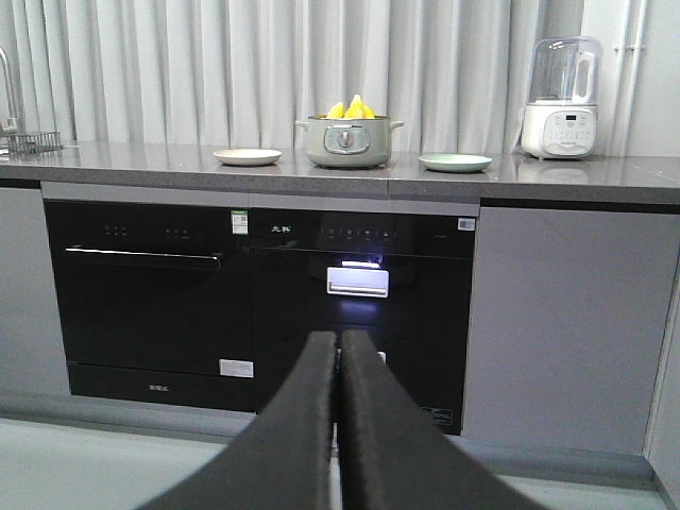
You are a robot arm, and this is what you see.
The length of the white blender at <560, 116> is about 0.36 metres.
The distance from the white plate at <230, 156> to the white blender at <560, 116> is 0.98 metres.
Side to side, the width of the white blender at <560, 116> is about 0.20 metres.
